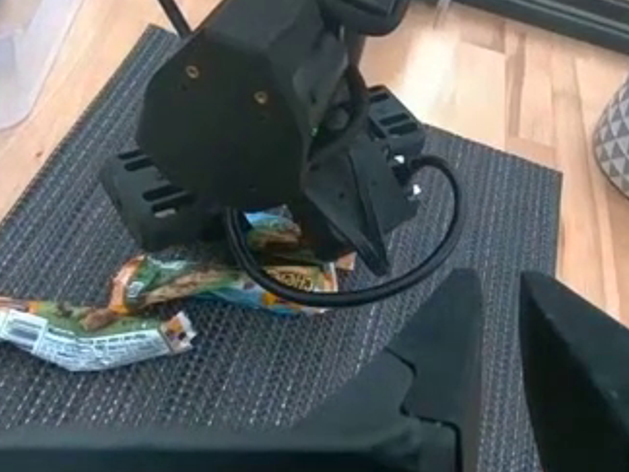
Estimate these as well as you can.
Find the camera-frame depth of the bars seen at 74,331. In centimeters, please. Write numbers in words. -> thirty-eight centimetres
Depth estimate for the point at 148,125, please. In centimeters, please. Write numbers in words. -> twenty-five centimetres
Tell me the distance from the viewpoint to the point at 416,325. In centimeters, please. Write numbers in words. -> eight centimetres
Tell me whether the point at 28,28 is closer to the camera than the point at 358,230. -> no
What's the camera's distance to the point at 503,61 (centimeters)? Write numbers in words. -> fifty-eight centimetres
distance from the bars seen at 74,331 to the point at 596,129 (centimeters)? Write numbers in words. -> forty-five centimetres
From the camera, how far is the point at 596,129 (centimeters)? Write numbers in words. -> fifty-four centimetres
